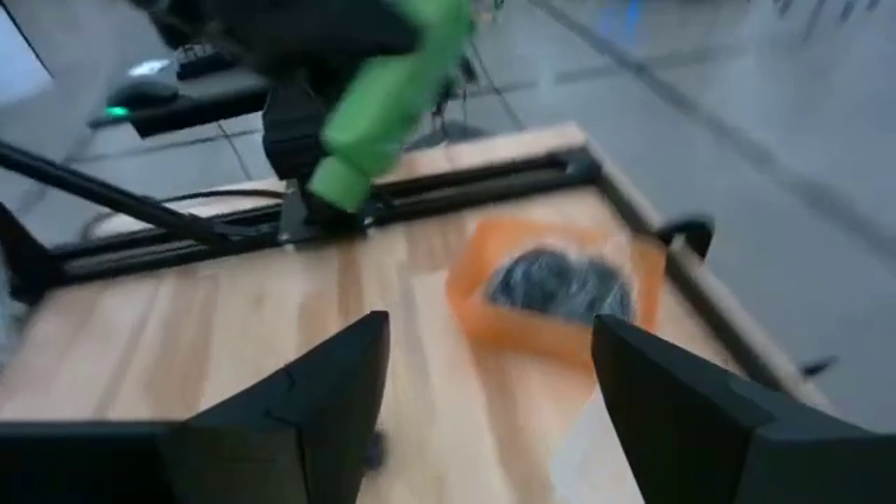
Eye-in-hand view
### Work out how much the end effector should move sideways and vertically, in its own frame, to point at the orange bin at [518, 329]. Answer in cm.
It's 5.3cm right and 15.5cm down.

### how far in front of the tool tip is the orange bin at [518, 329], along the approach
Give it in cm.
Roughly 26.9cm.

